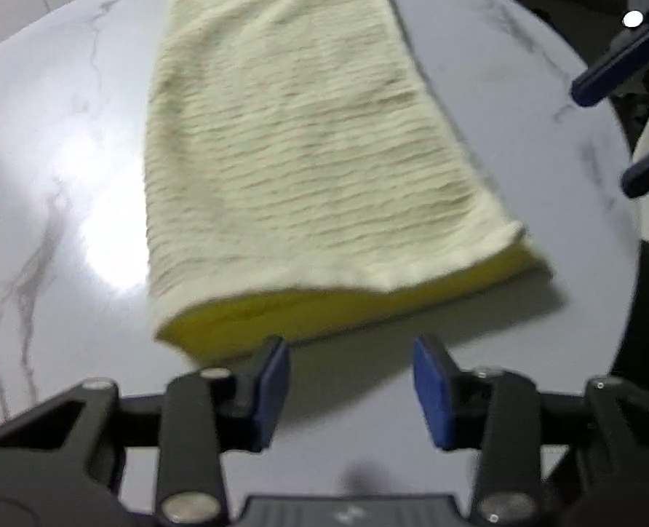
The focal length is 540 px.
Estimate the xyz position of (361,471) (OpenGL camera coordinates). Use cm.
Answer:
(1.0, -6.1, -15.5)

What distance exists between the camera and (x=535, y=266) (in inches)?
7.43

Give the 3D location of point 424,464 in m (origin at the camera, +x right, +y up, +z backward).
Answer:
(0.028, -0.059, -0.153)

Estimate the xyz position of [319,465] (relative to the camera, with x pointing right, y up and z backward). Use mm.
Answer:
(-2, -60, -158)

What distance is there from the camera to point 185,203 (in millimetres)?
227

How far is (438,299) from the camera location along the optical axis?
0.188 metres

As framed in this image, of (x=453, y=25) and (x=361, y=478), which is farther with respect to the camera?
(x=453, y=25)

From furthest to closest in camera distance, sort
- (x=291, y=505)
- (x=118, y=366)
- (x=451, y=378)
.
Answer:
(x=118, y=366), (x=451, y=378), (x=291, y=505)

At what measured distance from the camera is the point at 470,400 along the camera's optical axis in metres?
0.109

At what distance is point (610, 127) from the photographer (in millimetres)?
226

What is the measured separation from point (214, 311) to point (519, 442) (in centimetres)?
12.9

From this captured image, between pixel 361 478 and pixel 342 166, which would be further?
pixel 342 166

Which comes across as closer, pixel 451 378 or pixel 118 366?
pixel 451 378

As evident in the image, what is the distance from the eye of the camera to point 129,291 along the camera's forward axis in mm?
206

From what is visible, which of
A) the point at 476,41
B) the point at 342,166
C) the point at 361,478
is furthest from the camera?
the point at 476,41

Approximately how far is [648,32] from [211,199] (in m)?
0.194

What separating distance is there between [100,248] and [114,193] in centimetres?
3.4

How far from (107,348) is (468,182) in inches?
6.01

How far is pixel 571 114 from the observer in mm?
235

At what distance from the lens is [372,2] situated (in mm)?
319

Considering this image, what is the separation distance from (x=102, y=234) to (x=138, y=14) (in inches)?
9.01

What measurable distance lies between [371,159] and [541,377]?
0.114 m

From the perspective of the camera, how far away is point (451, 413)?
0.352 ft
